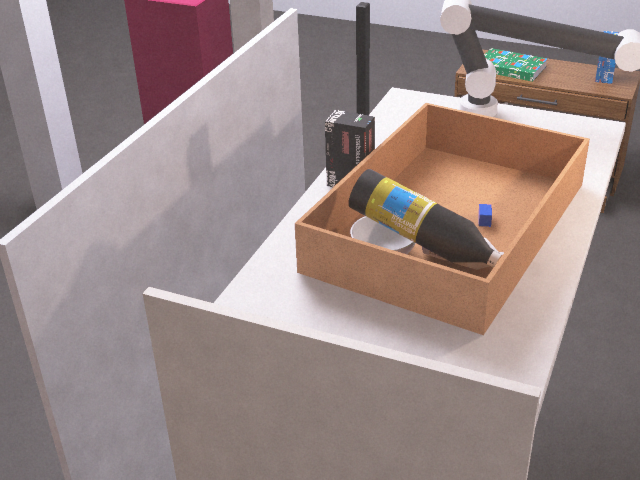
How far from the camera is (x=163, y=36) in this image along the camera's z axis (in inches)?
126.82

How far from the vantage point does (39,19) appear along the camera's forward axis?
309.3 cm

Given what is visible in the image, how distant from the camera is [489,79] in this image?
7.312 feet

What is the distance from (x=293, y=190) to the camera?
2.722 metres

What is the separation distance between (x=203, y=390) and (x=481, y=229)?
2.307 ft

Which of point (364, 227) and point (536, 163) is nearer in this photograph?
point (364, 227)

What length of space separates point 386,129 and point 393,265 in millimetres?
727

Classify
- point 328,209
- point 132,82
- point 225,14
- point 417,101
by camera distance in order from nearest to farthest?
point 328,209, point 417,101, point 225,14, point 132,82

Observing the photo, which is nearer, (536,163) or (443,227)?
(443,227)

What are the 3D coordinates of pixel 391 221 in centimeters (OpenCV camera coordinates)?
(13.8, -3.6, 169.4)

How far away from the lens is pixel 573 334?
9.332ft

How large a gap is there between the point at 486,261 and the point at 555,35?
773 millimetres

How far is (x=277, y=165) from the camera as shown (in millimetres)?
2568

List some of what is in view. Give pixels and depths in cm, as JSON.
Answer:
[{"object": "bottle", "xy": [420, 220], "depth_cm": 166.5}, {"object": "block", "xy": [485, 215], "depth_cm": 186.0}]

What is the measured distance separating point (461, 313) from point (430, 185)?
0.503 metres

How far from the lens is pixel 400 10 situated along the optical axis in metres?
5.053

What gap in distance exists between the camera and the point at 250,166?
2.400 meters

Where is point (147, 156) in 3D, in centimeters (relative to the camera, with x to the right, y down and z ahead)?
(-37.6, -18.2, 190.8)
